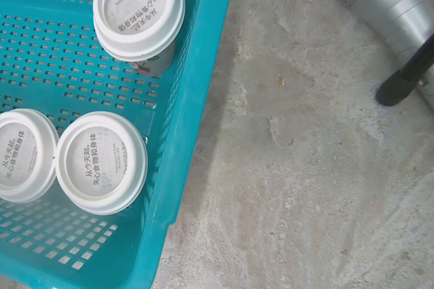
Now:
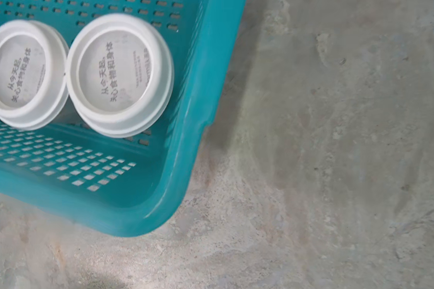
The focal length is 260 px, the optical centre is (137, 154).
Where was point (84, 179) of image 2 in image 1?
[69, 254]
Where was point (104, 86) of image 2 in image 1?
[88, 169]
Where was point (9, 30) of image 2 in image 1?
[5, 118]
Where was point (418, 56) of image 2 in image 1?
[349, 141]
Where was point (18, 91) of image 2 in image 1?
[12, 168]
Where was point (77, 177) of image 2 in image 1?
[64, 252]
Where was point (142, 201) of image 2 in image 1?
[118, 285]
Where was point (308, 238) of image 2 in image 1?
out of view
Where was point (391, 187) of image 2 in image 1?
[333, 251]
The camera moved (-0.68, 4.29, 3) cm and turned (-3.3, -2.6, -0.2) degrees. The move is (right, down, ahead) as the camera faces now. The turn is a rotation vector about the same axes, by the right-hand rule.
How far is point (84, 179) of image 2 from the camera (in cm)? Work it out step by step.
Same point in image 1: (69, 254)
Lens distortion: small, but non-square pixels can throw off triangulation
Estimated depth ≈ 16.7 cm
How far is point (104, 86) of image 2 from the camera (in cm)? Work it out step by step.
Same point in image 1: (88, 169)
Lens distortion: small, but non-square pixels can throw off triangulation
Estimated depth ≈ 17.6 cm
